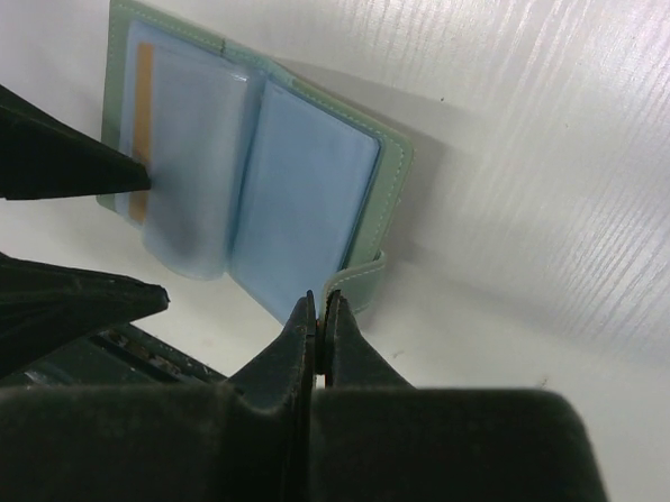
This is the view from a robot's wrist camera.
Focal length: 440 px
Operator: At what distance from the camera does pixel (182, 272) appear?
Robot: 21.5 cm.
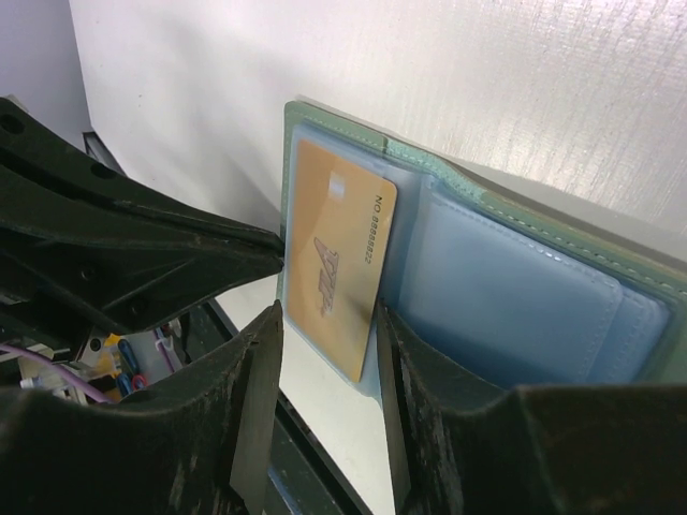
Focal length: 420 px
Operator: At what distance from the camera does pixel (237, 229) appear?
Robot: 18.5 cm.
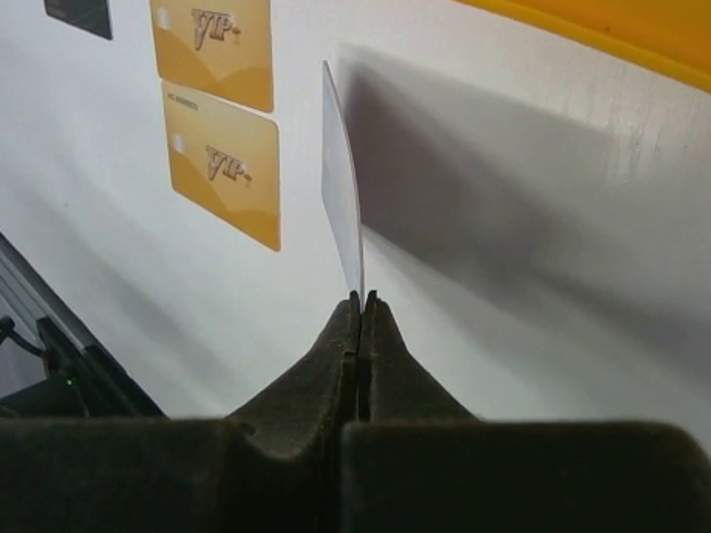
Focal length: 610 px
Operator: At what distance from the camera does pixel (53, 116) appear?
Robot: 39.3 cm.
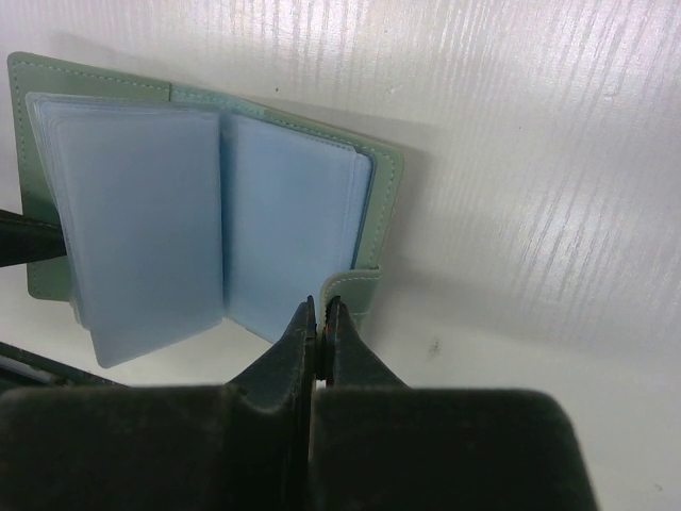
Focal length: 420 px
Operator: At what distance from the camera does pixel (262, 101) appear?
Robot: 16.3 cm.
